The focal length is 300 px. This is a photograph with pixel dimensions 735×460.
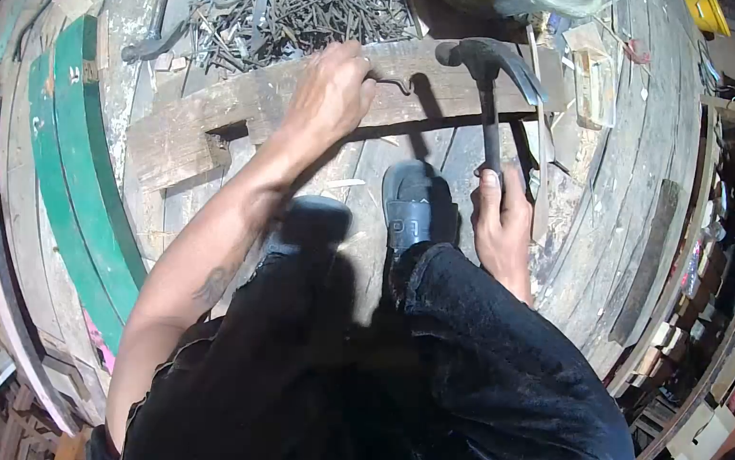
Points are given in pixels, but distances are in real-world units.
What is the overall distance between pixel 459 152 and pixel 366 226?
0.209 meters

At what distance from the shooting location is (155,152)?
0.328 metres

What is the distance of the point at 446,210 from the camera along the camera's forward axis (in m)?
0.497

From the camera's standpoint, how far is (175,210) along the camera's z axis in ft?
1.431

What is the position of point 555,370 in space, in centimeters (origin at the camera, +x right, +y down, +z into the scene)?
(14.3, 10.1, 16.9)

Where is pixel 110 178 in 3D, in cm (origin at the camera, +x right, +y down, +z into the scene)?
(-46.2, -10.9, 37.6)

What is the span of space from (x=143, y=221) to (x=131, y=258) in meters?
0.081

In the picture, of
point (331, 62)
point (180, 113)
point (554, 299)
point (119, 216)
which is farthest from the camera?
point (554, 299)

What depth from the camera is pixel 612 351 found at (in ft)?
2.569

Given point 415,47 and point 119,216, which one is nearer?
point 415,47

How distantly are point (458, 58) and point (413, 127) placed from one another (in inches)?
8.28

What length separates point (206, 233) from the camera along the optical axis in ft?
0.764

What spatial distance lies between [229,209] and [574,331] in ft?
3.110

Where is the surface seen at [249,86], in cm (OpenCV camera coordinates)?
(-14.9, -19.0, 32.9)

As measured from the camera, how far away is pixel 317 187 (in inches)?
18.49

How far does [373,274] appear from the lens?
537 millimetres

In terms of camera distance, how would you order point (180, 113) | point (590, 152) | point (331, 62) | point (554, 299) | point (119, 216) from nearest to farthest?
point (331, 62), point (180, 113), point (119, 216), point (590, 152), point (554, 299)

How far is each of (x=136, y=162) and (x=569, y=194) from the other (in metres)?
0.821

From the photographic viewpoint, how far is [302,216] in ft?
1.433

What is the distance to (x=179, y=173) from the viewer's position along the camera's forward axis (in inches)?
13.55

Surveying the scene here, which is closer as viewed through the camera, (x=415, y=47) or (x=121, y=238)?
(x=415, y=47)

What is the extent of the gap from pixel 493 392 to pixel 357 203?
364 millimetres
